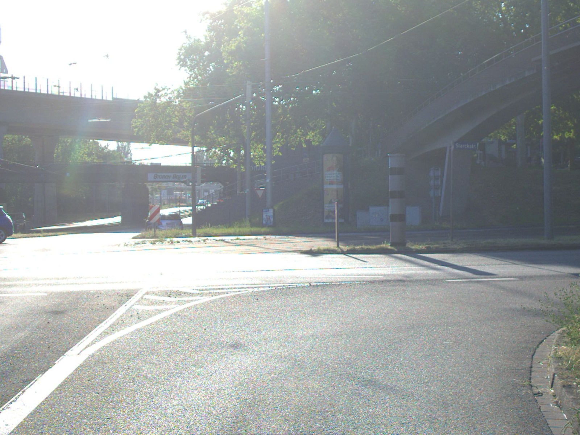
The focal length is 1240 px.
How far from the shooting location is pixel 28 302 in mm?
17926

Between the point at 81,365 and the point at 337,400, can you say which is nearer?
the point at 337,400

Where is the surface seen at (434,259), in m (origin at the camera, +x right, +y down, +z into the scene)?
(3.34, 0.95, 28.73)

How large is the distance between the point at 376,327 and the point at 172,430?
6.77 meters

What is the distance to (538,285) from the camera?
20954 millimetres

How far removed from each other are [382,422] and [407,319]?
699cm

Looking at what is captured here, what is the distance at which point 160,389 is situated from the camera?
9.83 m

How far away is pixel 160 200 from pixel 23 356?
45427 millimetres

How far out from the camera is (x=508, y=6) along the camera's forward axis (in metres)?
72.9

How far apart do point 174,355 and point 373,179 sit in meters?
63.9

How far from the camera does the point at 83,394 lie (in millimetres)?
9520

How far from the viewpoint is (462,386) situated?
10247mm

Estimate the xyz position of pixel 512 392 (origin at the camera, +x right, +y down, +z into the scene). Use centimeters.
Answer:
(178, 139, 996)

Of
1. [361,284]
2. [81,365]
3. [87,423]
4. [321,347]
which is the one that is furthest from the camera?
[361,284]

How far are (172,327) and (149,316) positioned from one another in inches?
53.0

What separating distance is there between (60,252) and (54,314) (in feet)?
54.4

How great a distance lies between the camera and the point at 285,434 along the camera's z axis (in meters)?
8.05

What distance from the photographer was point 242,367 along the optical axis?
36.7 ft

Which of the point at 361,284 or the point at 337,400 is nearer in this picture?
the point at 337,400

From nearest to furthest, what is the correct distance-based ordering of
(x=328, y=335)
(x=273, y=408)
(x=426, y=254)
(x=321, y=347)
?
1. (x=273, y=408)
2. (x=321, y=347)
3. (x=328, y=335)
4. (x=426, y=254)

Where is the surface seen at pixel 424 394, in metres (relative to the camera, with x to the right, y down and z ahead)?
(1.06, 1.38, 9.78)

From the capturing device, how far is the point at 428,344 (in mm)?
13126

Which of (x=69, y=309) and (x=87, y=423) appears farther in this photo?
(x=69, y=309)
